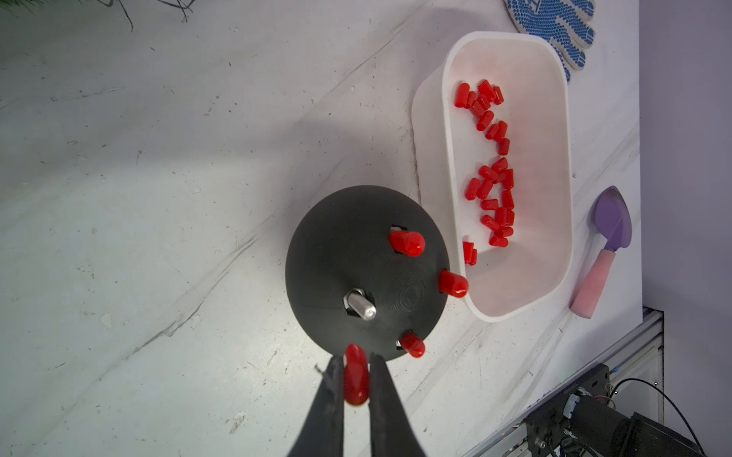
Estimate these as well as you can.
(1) Tell me the distance between pixel x=136, y=35 and the white tray at pixel x=445, y=118. [cm] No need to be exact. Just the number.
Solution: 23
(2) What's nearer the camera in this picture, pixel x=136, y=35 or pixel x=631, y=259?
Solution: pixel x=136, y=35
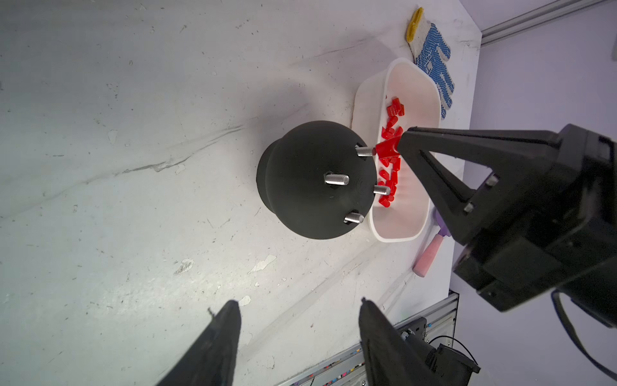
(3) Tell me the distance between pixel x=481, y=94 and pixel x=469, y=318. [cm] No need to be exact. Just the number.
Solution: 63
(4) What's nearer the camera in this picture, pixel x=228, y=58 or pixel x=310, y=281?
Solution: pixel x=228, y=58
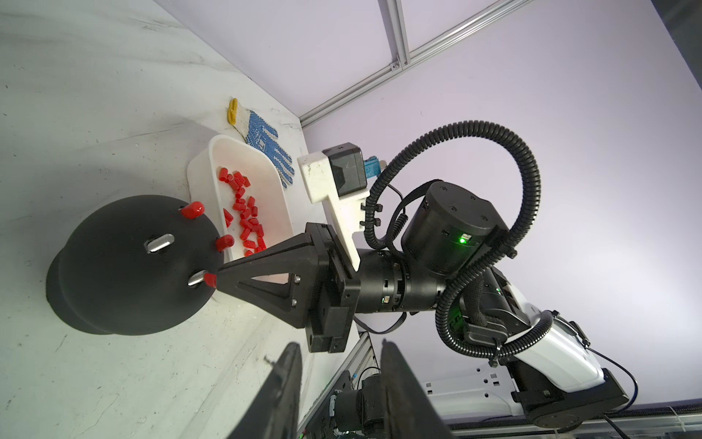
(5) Tell me the distance between pixel x=132, y=206 and the white tray at pixel x=197, y=167. [cm] No need to be exact. Just the number.
Solution: 17
(6) What's nearer the camera in this picture, pixel x=246, y=216 or the white tray at pixel x=197, y=167?
Solution: white tray at pixel x=197, y=167
